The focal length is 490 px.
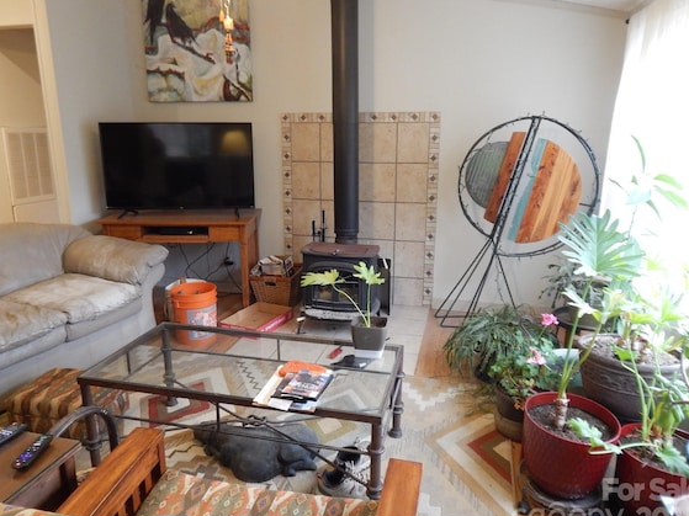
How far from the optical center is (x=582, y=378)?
79.7 inches

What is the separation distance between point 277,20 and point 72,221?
2.13 metres

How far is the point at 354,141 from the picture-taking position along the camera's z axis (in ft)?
11.2

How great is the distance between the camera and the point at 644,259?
181 centimetres

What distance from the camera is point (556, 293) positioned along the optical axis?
11.3 feet

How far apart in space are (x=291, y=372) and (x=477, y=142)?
2129 mm

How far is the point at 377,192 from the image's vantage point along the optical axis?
12.3ft

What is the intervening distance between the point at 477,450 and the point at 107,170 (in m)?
3.14

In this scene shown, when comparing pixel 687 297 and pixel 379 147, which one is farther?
pixel 379 147

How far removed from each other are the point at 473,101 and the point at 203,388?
269 centimetres

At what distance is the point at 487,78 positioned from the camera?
342cm

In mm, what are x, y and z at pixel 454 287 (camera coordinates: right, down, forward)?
(848, 229, 3775)

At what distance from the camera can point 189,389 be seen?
69.1 inches

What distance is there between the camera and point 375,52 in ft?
11.6

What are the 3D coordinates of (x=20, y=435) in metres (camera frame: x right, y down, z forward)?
(-0.99, 0.54, 1.47)

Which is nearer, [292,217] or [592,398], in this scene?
[592,398]

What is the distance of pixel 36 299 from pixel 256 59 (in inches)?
91.2

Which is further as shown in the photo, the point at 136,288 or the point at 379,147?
the point at 379,147

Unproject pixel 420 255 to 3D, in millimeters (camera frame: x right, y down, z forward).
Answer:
(594, -19, 3791)

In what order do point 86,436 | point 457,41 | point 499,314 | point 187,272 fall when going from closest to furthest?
point 86,436
point 499,314
point 457,41
point 187,272

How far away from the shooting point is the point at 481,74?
342cm

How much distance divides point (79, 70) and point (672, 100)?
3691 mm

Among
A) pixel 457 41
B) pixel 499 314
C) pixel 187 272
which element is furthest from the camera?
pixel 187 272
